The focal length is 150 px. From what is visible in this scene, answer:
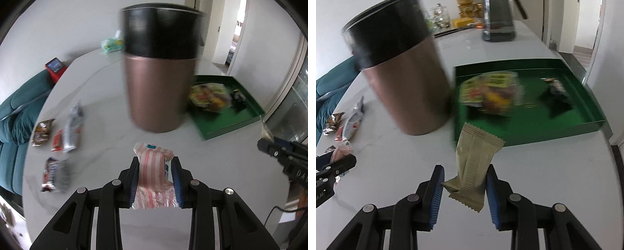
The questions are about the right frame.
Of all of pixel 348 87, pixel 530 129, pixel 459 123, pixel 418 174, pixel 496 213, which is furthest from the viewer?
pixel 348 87

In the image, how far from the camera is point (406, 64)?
0.184 meters

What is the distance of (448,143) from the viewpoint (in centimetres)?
27.0

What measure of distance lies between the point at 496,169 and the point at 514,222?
171mm

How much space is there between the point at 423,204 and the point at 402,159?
0.712ft

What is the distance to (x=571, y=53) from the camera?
6.007ft

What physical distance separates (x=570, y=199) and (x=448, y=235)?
0.194 meters

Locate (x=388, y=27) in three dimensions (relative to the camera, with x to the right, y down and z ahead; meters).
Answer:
(-0.097, -0.121, 0.136)

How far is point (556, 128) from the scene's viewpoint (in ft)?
0.836

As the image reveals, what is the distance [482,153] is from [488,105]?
0.170 meters

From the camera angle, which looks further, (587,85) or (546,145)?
(587,85)

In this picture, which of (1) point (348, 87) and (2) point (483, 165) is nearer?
(2) point (483, 165)

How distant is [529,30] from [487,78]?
52.5cm

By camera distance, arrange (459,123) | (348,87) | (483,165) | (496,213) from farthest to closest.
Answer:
1. (348,87)
2. (459,123)
3. (483,165)
4. (496,213)

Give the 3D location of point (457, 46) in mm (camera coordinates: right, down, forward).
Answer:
(-44, -298, 516)

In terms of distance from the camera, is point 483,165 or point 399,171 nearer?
point 483,165

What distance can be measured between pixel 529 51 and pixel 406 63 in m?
0.415

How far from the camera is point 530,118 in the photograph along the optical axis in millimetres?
275

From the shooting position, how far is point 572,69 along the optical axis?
62.20 inches

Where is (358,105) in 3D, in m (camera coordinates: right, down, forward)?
(-0.328, -0.061, 0.356)

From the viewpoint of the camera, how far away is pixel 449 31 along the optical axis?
618 mm

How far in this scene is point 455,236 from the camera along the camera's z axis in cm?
17.3

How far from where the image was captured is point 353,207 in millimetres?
204
